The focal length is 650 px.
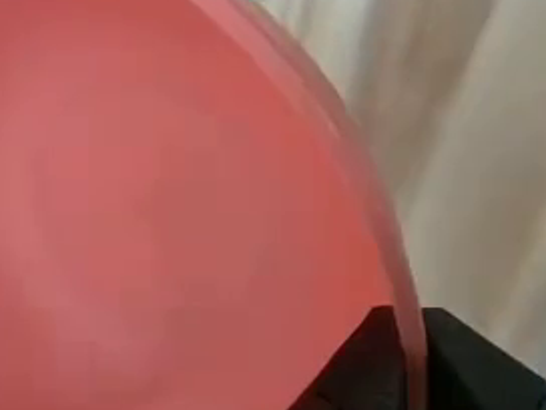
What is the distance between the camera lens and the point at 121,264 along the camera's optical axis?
146mm

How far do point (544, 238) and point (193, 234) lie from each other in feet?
0.48

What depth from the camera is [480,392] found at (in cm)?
7.1

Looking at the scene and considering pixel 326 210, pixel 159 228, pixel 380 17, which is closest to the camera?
pixel 326 210

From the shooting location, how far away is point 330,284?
0.12m

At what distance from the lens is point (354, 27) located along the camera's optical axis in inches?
8.48

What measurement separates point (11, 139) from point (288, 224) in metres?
0.06

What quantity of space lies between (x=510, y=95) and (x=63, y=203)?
0.15 m

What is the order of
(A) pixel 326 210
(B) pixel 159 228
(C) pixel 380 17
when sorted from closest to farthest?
(A) pixel 326 210 < (B) pixel 159 228 < (C) pixel 380 17

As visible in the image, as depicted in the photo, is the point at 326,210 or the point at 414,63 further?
the point at 414,63

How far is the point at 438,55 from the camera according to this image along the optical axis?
213mm

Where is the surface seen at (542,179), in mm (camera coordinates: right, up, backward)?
(96, 9, -220)

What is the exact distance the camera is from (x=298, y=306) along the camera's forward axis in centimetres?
12.7

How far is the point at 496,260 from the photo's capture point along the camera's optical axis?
232 mm

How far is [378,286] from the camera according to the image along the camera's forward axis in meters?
0.11

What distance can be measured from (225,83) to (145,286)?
0.05m

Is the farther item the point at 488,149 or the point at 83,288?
the point at 488,149

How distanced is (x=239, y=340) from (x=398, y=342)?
57mm

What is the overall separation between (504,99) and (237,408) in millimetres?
140

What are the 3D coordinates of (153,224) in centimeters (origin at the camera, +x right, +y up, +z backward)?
(-2.4, -0.4, -14.1)

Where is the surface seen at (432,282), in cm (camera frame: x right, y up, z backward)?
(6.0, -2.9, -23.9)

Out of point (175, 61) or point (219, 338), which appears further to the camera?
point (219, 338)

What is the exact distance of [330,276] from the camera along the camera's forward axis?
4.70 inches
